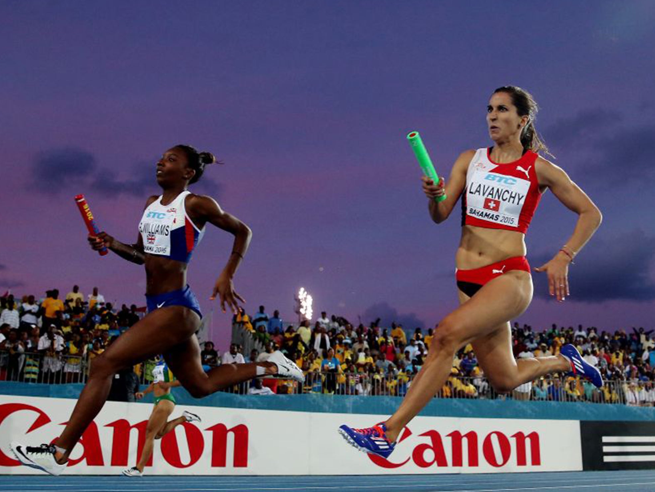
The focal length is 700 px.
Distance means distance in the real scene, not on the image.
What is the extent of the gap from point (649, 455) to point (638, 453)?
31 cm

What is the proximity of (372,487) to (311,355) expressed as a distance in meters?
8.34

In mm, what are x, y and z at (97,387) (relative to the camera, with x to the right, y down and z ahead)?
(-1671, 1027, 5105)

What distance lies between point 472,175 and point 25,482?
22.5 feet

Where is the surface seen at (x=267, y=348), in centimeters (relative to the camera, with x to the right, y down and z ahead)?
(-143, 245, 1676)

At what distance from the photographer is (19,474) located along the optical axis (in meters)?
10.3

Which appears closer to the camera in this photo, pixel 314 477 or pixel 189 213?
pixel 189 213

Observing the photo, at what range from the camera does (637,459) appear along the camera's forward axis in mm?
16905

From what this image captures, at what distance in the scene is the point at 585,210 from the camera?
16.6ft

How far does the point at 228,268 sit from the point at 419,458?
9.57 m

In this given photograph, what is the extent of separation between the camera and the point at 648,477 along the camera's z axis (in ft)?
40.8

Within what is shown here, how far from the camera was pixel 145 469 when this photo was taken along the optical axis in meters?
11.2

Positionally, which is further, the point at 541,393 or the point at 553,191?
the point at 541,393

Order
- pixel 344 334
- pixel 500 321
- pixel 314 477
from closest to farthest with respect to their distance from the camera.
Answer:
pixel 500 321, pixel 314 477, pixel 344 334

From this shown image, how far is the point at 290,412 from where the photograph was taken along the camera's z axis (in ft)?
42.4

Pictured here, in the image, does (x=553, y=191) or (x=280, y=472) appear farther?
(x=280, y=472)

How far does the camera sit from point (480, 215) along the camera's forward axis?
5196 mm

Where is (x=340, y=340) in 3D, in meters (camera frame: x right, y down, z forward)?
(0.37, 2.65, 19.63)

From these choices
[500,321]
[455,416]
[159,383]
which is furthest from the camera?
[455,416]

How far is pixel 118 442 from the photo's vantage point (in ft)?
36.9

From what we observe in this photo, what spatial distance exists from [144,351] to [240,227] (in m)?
1.28

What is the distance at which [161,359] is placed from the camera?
12605mm

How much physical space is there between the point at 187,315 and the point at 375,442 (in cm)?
201
